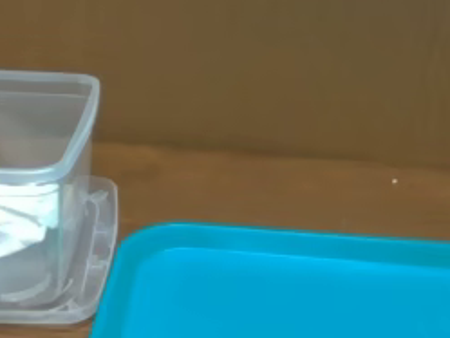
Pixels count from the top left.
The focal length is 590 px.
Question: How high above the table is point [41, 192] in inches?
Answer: 3.0 in

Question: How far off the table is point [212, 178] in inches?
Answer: 0.0 in

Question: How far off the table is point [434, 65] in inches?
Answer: 3.9 in

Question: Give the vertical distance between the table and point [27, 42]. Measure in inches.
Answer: 3.8 in

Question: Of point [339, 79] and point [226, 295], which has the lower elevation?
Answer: point [226, 295]

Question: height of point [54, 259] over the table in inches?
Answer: 0.7 in

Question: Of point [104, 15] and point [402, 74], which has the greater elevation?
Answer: point [104, 15]

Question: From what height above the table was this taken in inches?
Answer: 9.6 in

